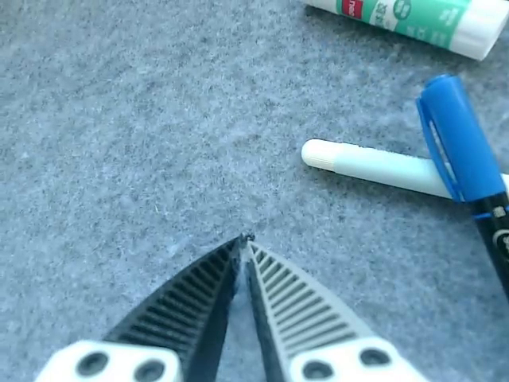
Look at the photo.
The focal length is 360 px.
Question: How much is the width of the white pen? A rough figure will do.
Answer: I'd estimate 12 mm.

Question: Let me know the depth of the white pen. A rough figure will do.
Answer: Estimated at 135 mm.

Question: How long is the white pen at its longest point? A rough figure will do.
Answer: Around 51 mm, longest side.

